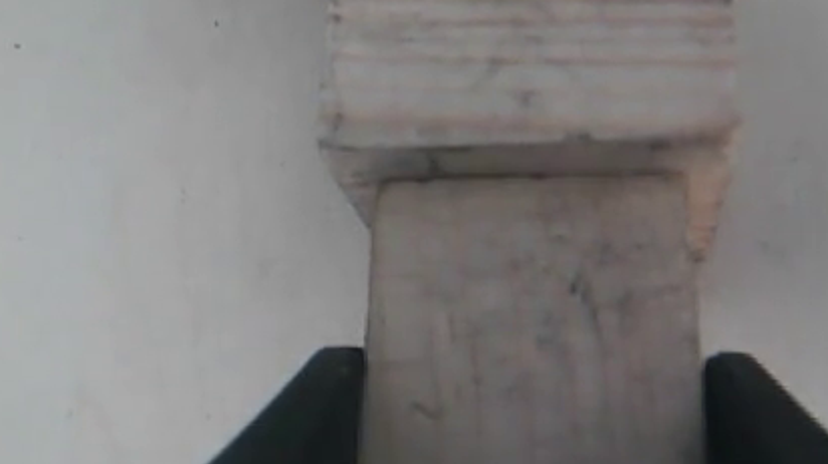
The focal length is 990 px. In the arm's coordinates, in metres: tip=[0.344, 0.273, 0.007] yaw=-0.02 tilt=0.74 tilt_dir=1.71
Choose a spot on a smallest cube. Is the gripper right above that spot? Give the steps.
Smallest cube: pixel (533, 338)
Where the gripper would land: (525, 411)
Offset right in the image: about 0.002 m
Offset up in the image: about 0.007 m
Image right, in the arm's axes = (cos(yaw), sin(yaw)) = (cos(-0.02), sin(-0.02)) = (1.000, -0.020)
Image up, in the arm's axes = (-sin(yaw), cos(yaw)) = (0.020, 1.000)
Move = offset right * image right + offset up * image up = 0.002 * (1.000, -0.020) + 0.007 * (0.020, 1.000) = (0.002, 0.007) m
Goal = tip + move = (0.344, 0.273) + (0.002, 0.007) = (0.346, 0.280) m
Distance to move = sqrt(0.002^2 + 0.007^2) = 0.007 m
Lined up (within 0.02 m)? 0.007 < 0.02, so yes
